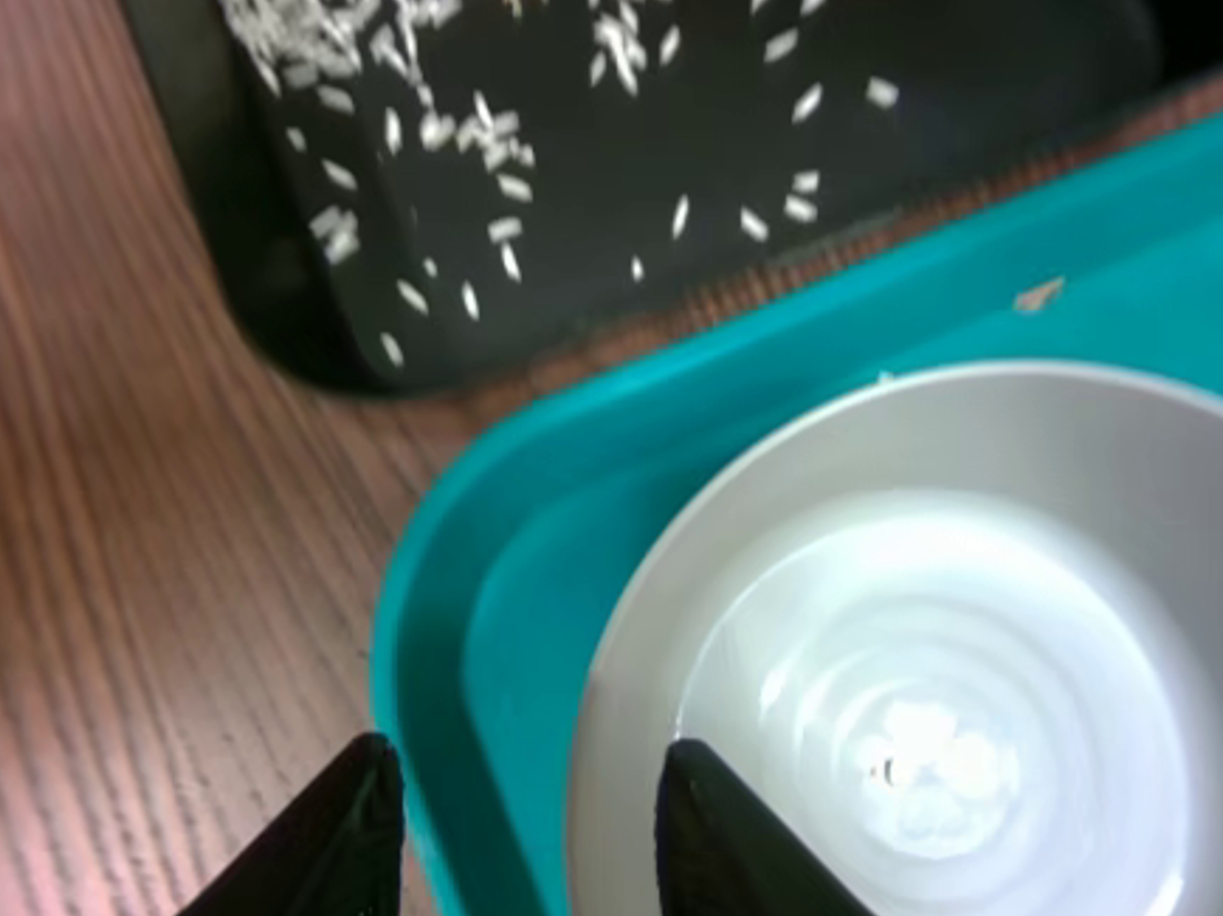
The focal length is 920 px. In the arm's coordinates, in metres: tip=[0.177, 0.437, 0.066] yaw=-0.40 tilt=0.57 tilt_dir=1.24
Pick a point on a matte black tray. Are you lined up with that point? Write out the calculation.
Matte black tray: pixel (1024, 38)
Going straight down, the gripper lands at: (543, 700)
Offset right in the picture ≈ 0.093 m
Offset up in the picture ≈ 0.126 m
Picture right, in the arm's axes = (cos(yaw), sin(yaw)) = (cos(-0.40), sin(-0.40)) = (0.921, -0.389)
Picture up, in the arm's axes = (-sin(yaw), cos(yaw)) = (0.389, 0.921)
Move = offset right × picture right + offset up × picture up = 0.093 × (0.921, -0.389) + 0.126 × (0.389, 0.921) = (0.135, 0.080) m
New position = tip + move = (0.177, 0.437) + (0.135, 0.080) = (0.312, 0.517) m
Distance to move = √(0.135² + 0.080²) = 0.157 m
Lined up (within 0.02 m)? 0.157 ≥ 0.02, so no
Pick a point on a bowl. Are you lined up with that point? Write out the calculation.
Bowl: pixel (1024, 615)
Going straight down, the gripper lands at: (543, 700)
Offset right in the picture ≈ 0.082 m
Offset up in the picture ≈ 0.016 m
Picture right, in the arm's axes = (cos(yaw), sin(yaw)) = (cos(-0.40), sin(-0.40)) = (0.921, -0.389)
Picture up, in the arm's axes = (-sin(yaw), cos(yaw)) = (0.389, 0.921)
Move = offset right × picture right + offset up × picture up = 0.082 × (0.921, -0.389) + 0.016 × (0.389, 0.921) = (0.082, -0.017) m
New position = tip + move = (0.177, 0.437) + (0.082, -0.017) = (0.259, 0.420) m
Distance to move = √(0.082² + (-0.017)²) = 0.084 m
Lined up (within 0.02 m)? 0.084 ≥ 0.02, so no
